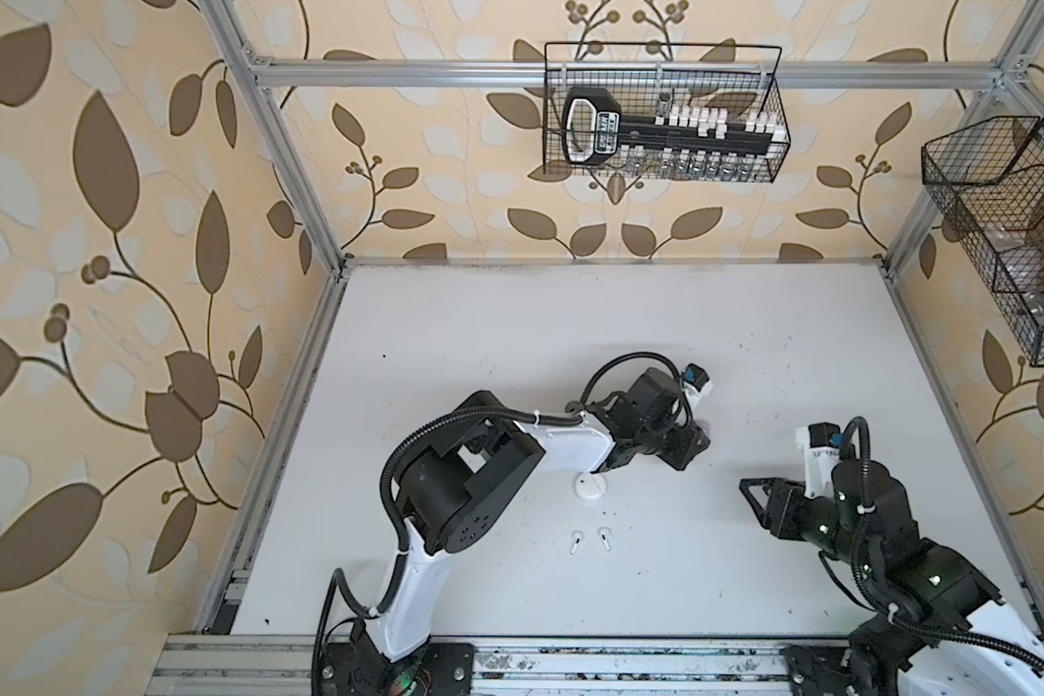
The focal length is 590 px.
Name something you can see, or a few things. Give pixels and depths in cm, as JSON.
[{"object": "black tool rack with handle", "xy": [595, 128], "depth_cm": 84.7}]
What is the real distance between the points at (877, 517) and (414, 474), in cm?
45.6
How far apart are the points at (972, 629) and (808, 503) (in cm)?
20.0
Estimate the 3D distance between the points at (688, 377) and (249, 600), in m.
0.697
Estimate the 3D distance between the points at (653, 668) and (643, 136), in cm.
72.7
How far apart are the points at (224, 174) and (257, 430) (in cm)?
42.6
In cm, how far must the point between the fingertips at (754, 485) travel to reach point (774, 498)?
8.7
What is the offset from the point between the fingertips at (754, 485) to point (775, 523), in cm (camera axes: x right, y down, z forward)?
-0.7, 1.6, -10.6
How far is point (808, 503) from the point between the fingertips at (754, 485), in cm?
10.9
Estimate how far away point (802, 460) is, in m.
0.720
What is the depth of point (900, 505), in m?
0.588
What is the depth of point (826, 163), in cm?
108.8
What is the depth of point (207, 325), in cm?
86.9
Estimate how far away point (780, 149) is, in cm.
85.0
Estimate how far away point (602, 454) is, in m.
0.696
